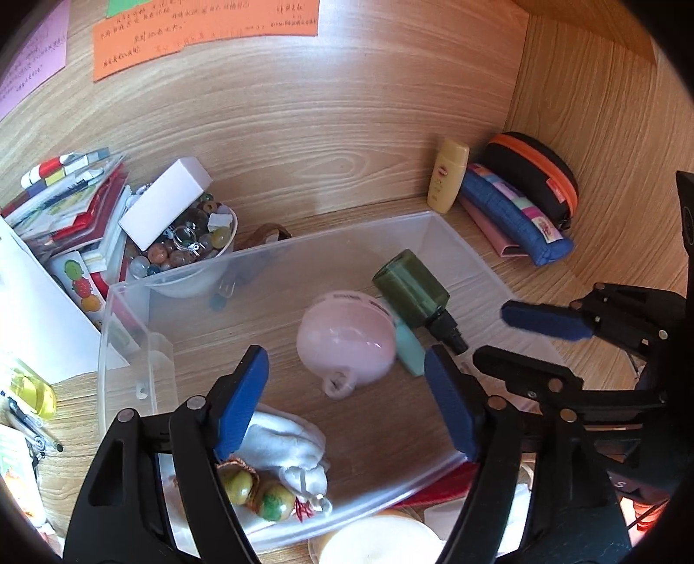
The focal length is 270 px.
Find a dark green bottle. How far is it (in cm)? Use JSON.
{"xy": [412, 289], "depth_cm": 19.6}
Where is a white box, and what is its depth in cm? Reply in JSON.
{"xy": [165, 204], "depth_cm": 15.7}
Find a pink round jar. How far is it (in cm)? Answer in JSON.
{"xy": [347, 343], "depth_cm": 13.8}
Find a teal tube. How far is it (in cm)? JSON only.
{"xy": [410, 349], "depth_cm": 19.1}
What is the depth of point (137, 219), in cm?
15.1
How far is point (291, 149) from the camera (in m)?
0.25
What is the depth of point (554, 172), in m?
0.24
